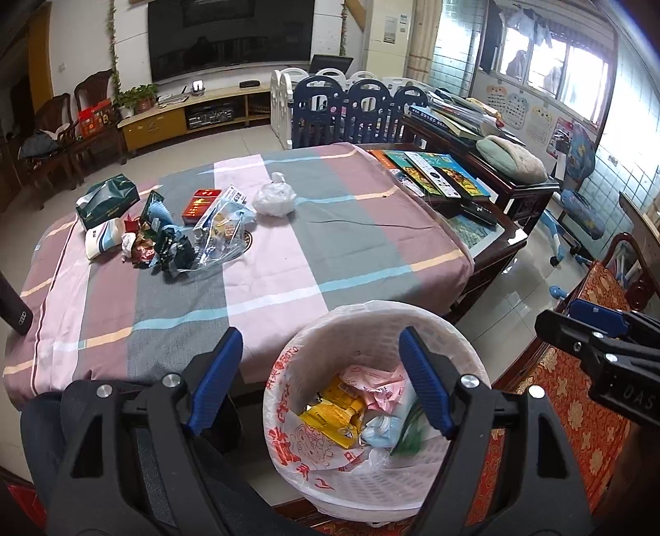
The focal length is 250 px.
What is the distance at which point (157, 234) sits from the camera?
1.245 ft

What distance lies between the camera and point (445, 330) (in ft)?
1.007

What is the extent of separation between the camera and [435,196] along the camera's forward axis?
0.500 metres

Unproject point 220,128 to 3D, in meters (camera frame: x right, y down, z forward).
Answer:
(-0.980, -1.344, 2.112)

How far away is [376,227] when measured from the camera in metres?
0.453

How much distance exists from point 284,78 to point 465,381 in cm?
183.8

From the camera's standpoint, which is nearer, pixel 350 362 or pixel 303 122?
pixel 350 362

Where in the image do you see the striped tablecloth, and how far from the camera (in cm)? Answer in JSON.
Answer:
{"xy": [264, 256], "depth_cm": 39.1}

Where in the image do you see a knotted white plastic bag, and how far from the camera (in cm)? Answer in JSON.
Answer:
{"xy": [274, 198], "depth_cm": 41.8}

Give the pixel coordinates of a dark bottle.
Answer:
(15, 305)

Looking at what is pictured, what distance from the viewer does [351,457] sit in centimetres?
31.8

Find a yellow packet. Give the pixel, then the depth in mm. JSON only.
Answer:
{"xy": [330, 418], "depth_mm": 327}

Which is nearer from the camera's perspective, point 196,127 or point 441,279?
point 441,279

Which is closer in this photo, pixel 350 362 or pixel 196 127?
pixel 350 362

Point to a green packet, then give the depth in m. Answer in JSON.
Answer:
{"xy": [107, 200], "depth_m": 0.399}

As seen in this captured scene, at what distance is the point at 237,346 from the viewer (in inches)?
4.39

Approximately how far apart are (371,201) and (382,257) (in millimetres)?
162

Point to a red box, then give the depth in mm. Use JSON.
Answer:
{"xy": [202, 203], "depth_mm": 447}

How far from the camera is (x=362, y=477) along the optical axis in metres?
0.300

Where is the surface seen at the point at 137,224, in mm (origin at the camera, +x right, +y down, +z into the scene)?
(-323, -73, 364)

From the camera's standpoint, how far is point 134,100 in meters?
1.429

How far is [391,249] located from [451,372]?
34.9 centimetres

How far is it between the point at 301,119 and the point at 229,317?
1553 millimetres
